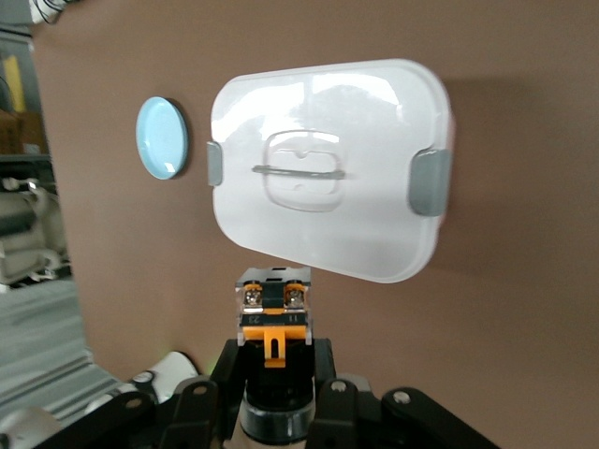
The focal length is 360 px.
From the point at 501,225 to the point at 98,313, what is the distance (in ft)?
4.256

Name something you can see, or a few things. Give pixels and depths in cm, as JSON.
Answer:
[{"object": "orange switch", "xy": [275, 318], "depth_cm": 14.0}, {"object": "white lidded box", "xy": [327, 187], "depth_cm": 43.6}]

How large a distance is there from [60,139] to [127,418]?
137.6cm

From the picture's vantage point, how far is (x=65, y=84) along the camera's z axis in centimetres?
110.0

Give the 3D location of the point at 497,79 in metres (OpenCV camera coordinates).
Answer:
(0.239, -0.180, 0.438)

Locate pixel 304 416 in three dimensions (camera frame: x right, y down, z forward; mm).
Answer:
(1, 75, 141)

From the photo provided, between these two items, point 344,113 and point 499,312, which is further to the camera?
point 499,312

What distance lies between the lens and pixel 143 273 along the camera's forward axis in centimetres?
102.4

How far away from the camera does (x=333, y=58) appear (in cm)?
56.0

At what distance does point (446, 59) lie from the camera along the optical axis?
467 millimetres

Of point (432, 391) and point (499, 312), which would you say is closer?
point (499, 312)

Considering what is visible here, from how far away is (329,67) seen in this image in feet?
1.320

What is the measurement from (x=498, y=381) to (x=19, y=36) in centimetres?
161.5

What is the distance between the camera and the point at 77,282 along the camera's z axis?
4.363 feet

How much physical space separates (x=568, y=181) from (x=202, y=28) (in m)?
0.680

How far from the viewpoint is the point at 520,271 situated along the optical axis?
0.460 metres

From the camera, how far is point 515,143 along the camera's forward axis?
43.9 centimetres

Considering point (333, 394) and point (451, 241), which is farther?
point (451, 241)
